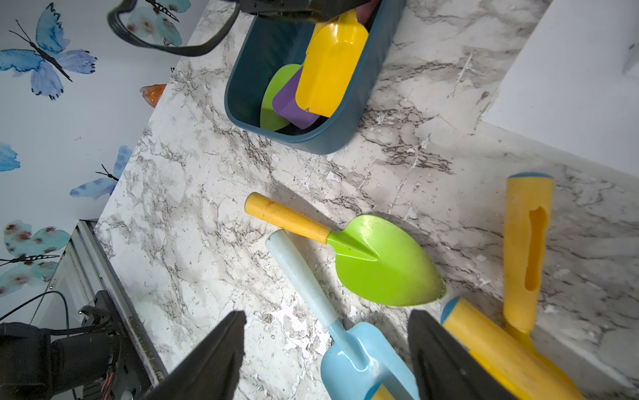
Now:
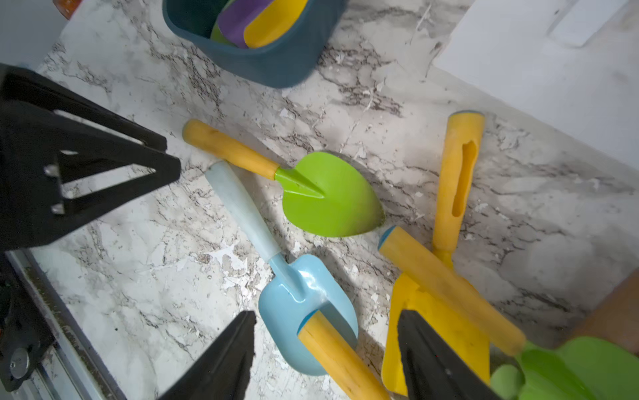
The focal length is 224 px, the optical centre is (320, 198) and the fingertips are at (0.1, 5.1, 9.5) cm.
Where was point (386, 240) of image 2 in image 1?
[450, 315]
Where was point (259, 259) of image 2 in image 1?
[317, 321]
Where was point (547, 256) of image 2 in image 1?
out of view
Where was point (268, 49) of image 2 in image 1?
[316, 133]
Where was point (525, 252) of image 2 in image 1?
[631, 332]
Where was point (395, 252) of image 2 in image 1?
[462, 330]
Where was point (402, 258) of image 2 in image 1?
[471, 337]
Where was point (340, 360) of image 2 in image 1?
out of view
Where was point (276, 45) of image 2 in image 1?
[323, 129]
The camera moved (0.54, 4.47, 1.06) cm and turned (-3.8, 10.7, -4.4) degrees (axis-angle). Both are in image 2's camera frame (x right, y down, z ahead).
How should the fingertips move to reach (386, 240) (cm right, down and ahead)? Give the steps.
Match in image 1: (450, 315)
Lens distortion: small
Without the rotation = (450, 315) rotated by (3.8, -10.7, 4.4) degrees = (389, 295)
Parallax in y = 295 − 240 = 55 px
Pixels from centre = 295 − 198 = 97 px
Depth = (focal length × move down − pixels from centre × move ahead) ÷ parallax = (224 × 4.47 − 97 × 1.06) ÷ 55 = (1001.28 − 102.82) ÷ 55 = 898.46 ÷ 55 = 16.3 cm
Right of the camera ≈ 4.8 cm
Down from the camera ≈ 2.8 cm
From the fingertips = (right, down, depth) − fingertips = (4.8, 2.8, 16.3) − (0.1, 5.1, 9.5) = (4.7, -2.3, 6.8) cm
Would closing now pinch that exact spot? no
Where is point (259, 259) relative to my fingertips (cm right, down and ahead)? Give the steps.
Match in image 1: (317, 321)
Lens distortion: small, but non-square pixels can throw off triangulation
Estimated depth ≈ 22.3 cm
Right of the camera ≈ -6.1 cm
Down from the camera ≈ 5.6 cm
From the fingertips = (right, down, depth) − fingertips = (-6.1, 5.6, 22.3) − (0.1, 5.1, 9.5) = (-6.2, 0.5, 12.8) cm
Would closing now pinch that exact spot? no
